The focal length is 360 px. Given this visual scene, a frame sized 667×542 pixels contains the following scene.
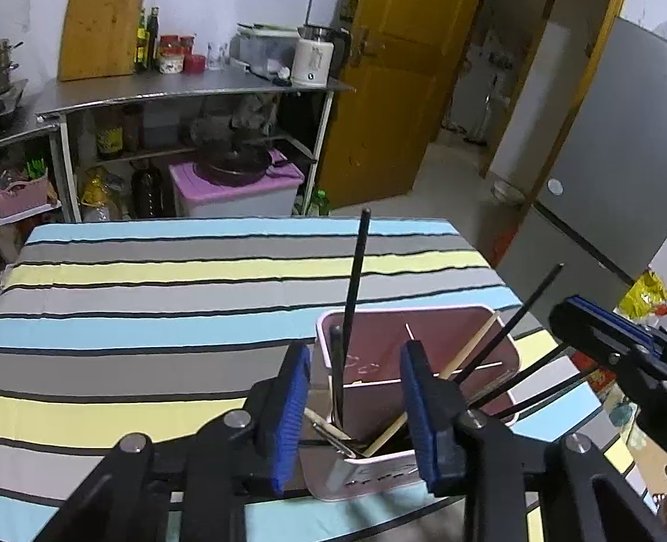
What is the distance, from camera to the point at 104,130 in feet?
3.519

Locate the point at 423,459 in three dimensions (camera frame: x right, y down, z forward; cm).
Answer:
(2.1, 4.5, 7.4)

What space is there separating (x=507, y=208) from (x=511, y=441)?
2.861 meters

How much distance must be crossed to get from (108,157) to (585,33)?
10.349ft

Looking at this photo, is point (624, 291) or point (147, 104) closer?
point (624, 291)

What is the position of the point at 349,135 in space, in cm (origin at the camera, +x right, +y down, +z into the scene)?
(7.3, -64.9, 161.5)

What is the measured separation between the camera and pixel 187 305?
37.4cm

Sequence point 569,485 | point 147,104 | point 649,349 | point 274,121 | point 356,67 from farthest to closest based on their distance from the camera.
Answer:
point 274,121 → point 356,67 → point 147,104 → point 649,349 → point 569,485

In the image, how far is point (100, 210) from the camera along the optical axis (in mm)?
1126

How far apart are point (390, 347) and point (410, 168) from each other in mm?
2034

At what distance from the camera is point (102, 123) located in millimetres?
1060

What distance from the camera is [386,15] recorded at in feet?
4.105

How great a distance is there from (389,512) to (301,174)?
1.394 meters

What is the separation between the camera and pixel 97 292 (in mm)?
351

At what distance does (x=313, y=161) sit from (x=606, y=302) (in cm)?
128.5

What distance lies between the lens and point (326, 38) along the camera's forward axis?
110.6 centimetres

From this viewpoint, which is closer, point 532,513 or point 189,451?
point 189,451

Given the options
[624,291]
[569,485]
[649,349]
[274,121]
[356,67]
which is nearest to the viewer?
[569,485]

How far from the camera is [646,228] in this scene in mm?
786

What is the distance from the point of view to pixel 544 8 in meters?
1.886

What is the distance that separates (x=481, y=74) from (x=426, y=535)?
4113 millimetres

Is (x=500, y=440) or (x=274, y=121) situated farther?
(x=274, y=121)

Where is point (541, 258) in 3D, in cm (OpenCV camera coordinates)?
(75.3, -4.0, 113.5)
